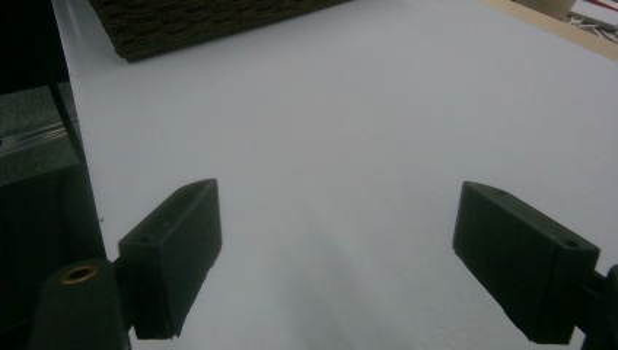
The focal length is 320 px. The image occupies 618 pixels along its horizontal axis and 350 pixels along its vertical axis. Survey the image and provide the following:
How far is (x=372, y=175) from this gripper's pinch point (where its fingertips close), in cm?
12.7

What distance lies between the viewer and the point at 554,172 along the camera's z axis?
0.236m

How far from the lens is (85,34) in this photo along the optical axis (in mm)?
365

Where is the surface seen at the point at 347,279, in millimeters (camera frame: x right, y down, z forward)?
(23, 61, 184)

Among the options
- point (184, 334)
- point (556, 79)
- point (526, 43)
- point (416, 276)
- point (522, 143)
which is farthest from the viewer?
point (526, 43)

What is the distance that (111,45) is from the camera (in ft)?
1.149

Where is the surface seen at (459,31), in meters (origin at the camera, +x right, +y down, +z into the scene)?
(0.181, -0.171, 0.376)

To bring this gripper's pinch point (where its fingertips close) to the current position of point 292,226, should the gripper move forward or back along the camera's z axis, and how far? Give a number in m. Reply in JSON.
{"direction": "forward", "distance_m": 0.094}

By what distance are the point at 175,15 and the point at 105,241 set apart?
0.782 feet

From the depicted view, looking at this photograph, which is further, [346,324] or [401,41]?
[401,41]

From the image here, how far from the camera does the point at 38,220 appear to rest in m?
0.276

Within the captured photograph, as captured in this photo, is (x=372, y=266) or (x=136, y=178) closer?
(x=372, y=266)

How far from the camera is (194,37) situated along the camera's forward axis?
344 millimetres

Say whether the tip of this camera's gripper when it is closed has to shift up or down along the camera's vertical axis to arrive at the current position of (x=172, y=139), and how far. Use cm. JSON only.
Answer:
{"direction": "up", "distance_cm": 3.6}

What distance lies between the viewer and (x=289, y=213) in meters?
0.213

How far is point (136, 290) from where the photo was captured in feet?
0.214

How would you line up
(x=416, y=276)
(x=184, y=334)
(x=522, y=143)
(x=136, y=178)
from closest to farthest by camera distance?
(x=184, y=334) → (x=416, y=276) → (x=136, y=178) → (x=522, y=143)

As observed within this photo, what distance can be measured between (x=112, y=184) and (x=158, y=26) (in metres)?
0.181

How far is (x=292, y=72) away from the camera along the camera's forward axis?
31.8 cm

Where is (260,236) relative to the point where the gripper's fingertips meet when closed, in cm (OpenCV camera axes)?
(-4.0, 3.3, 9.0)

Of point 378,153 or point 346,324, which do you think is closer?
point 346,324

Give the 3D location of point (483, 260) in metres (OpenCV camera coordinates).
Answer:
(0.048, 0.024, 0.087)

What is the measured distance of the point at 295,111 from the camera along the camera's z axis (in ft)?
0.917

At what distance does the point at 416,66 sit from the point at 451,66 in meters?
0.037

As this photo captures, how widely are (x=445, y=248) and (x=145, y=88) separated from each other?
0.961ft

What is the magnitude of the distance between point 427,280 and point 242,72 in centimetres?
25.2

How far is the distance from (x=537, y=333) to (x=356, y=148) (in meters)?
0.190
